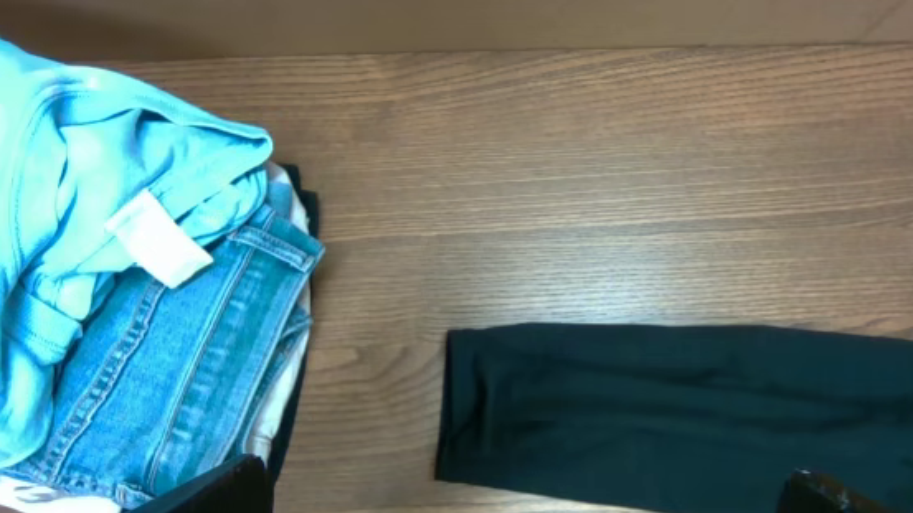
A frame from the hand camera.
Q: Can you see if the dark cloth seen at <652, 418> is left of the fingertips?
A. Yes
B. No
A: B
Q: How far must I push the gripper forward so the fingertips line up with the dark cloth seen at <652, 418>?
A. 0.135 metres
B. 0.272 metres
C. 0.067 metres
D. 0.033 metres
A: B
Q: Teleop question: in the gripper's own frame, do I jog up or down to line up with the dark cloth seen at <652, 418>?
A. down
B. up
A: A
